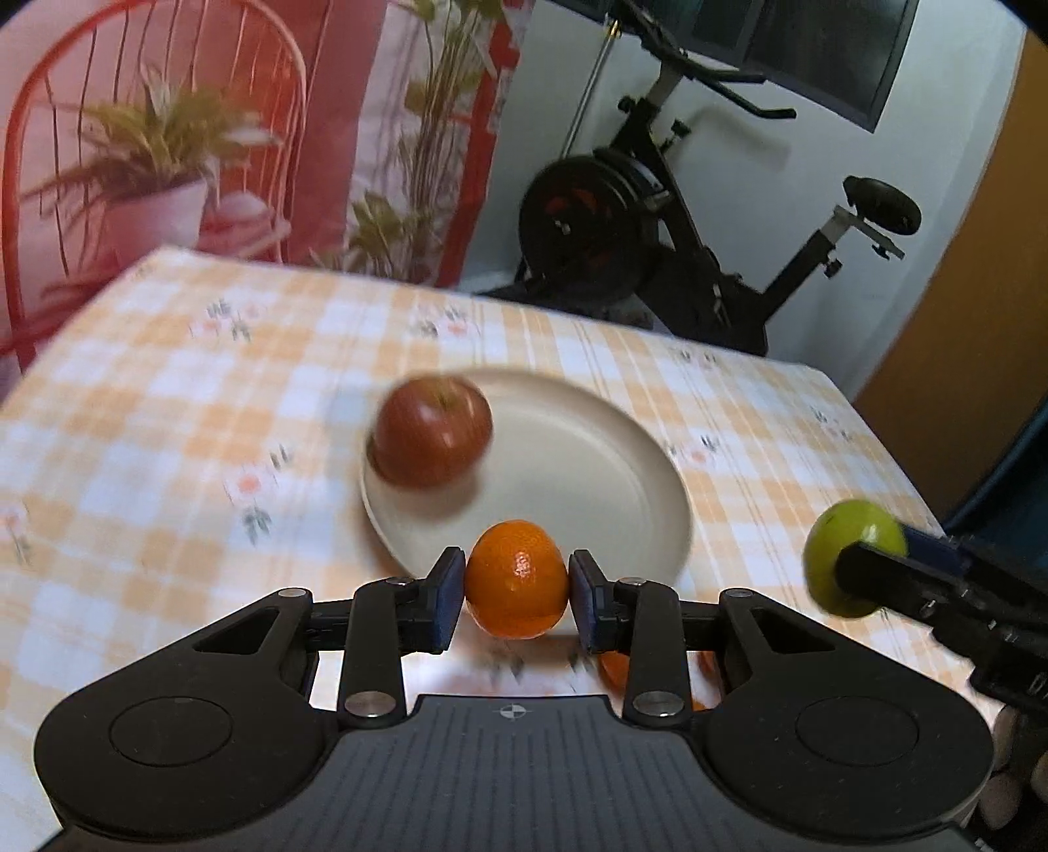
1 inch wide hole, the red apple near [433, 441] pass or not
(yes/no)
No.
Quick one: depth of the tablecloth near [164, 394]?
10.8 inches.
